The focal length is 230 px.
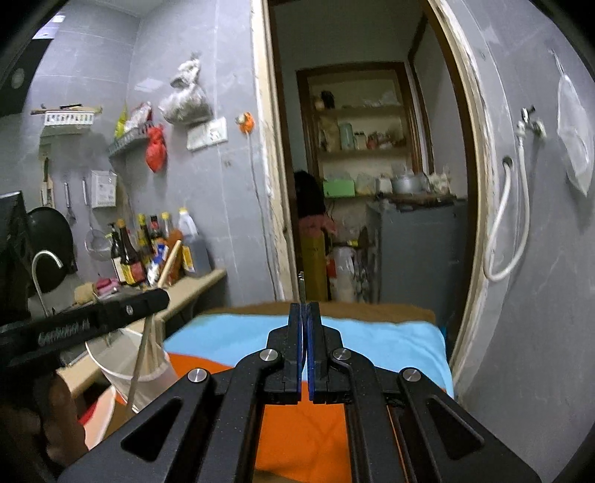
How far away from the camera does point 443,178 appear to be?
1076 mm

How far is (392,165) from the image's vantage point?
5.850ft

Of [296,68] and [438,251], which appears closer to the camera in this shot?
[438,251]

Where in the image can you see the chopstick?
(169, 263)

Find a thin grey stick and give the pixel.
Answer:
[302, 284]

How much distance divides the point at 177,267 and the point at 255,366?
786 millimetres

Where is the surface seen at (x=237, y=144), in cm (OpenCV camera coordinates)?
(-20.3, -35.2, 68.3)

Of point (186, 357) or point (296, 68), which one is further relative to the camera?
point (296, 68)

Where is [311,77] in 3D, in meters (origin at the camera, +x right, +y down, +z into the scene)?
(0.110, -1.543, 1.612)

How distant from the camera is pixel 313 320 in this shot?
0.100 m

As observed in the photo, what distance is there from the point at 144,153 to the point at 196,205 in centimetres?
40.3

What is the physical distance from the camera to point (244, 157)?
27.28 inches

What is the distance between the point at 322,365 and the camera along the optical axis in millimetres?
74

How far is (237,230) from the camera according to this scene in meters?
0.777

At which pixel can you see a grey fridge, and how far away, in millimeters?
[416, 252], 992 millimeters

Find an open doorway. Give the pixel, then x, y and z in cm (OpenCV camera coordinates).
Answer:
[372,167], at (63.8, -72.8, 183.6)

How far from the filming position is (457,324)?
0.766 meters

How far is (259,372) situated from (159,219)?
3.256 ft

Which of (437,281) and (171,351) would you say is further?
(437,281)

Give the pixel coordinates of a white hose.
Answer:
[526, 218]

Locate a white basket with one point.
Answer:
[122,364]

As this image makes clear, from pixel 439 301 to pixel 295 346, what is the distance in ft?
4.101

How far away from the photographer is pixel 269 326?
0.428 metres
